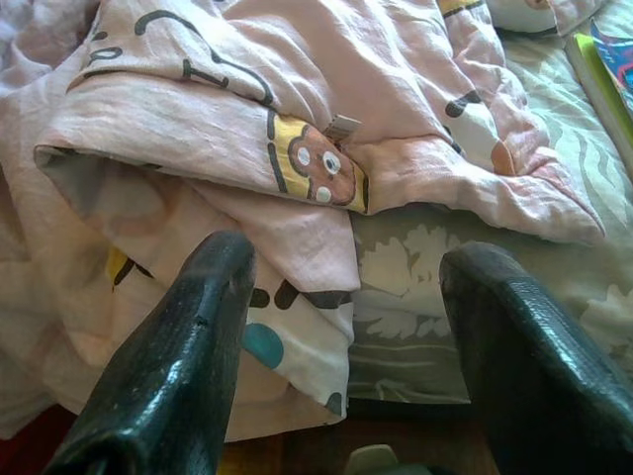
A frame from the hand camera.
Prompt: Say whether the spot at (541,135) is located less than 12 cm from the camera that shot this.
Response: nope

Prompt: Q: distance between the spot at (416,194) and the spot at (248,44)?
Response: 12 cm

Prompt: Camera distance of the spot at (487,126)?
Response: I'd say 26 cm.

